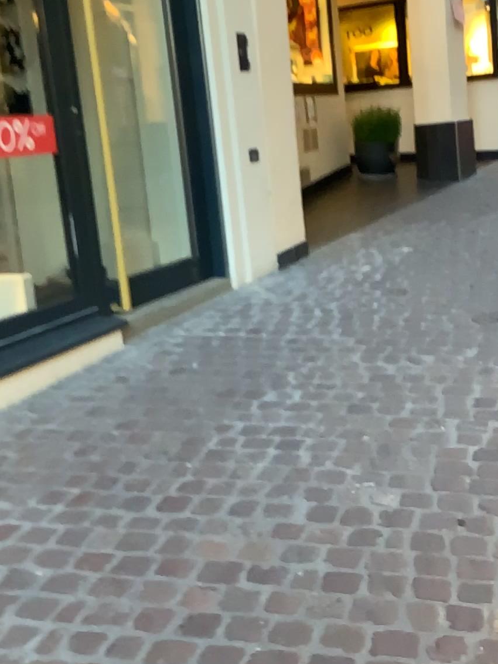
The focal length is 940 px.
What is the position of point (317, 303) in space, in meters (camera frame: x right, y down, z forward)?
(0.34, -0.14, 4.55)

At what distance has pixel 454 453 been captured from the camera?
2.89 meters

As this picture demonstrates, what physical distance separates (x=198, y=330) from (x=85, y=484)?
4.97 ft

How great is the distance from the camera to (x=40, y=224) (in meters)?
4.32

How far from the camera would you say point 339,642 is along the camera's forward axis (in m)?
2.07

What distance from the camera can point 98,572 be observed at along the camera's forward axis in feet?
8.04

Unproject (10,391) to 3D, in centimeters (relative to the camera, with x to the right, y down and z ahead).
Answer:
(-91, 22, 367)

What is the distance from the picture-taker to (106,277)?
4.29m

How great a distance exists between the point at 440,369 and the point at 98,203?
1.68m

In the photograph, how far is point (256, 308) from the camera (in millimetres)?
4606

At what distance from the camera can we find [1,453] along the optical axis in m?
3.26

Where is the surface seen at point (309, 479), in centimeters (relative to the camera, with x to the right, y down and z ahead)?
(18, 44, 282)

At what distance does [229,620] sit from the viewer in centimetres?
219

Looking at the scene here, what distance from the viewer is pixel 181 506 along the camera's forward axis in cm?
276

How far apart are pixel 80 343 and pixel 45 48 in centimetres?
132

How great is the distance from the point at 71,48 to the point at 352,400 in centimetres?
201
